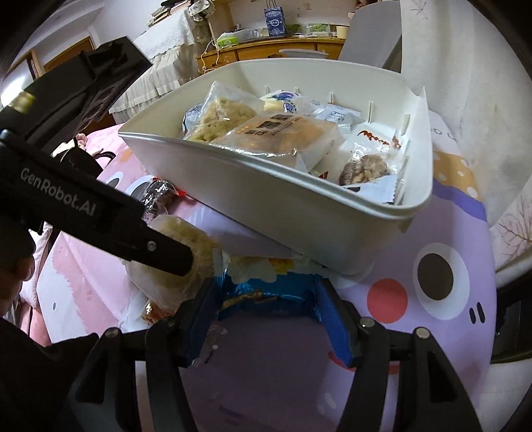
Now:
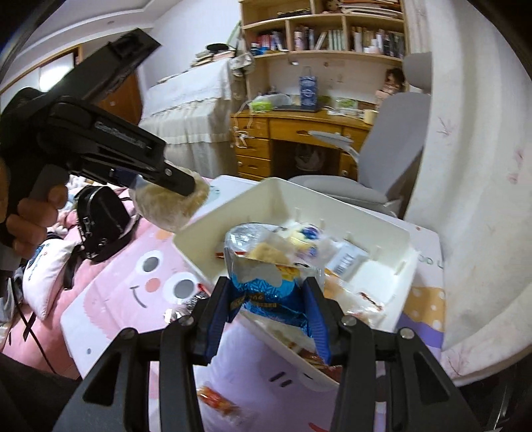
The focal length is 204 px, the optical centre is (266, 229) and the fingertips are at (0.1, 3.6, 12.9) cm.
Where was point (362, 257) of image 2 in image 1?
[355, 118]
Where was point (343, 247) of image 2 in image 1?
[328, 108]
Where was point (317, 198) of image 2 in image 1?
[289, 66]
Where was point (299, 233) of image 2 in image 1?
[269, 98]
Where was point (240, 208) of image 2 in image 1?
[198, 92]
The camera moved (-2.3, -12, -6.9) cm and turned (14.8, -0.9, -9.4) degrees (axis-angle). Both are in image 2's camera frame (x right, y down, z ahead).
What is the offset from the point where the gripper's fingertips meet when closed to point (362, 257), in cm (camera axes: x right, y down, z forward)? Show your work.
Match in image 1: (355, 118)
Lens distortion: too large to triangulate
Depth by eye ~ 33.2 cm
Right of the camera ~ 17.1 cm
Down from the camera ~ 5.1 cm
Offset = (right, down, depth) - fingertips = (17.1, 5.1, 33.2) - (0.1, 3.6, 12.9) = (17.0, 1.5, 20.3) cm
Is that point where the fingertips would close? no
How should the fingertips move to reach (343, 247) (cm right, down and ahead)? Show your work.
Match in image 1: (328, 108)
Lens distortion: too large to triangulate
Depth by eye ~ 34.4 cm
Right of the camera ~ 13.7 cm
Down from the camera ~ 3.3 cm
Offset = (right, down, depth) - fingertips = (13.7, 3.3, 34.4) - (0.1, 3.6, 12.9) = (13.6, -0.3, 21.5) cm
Is that point where the fingertips would close? no
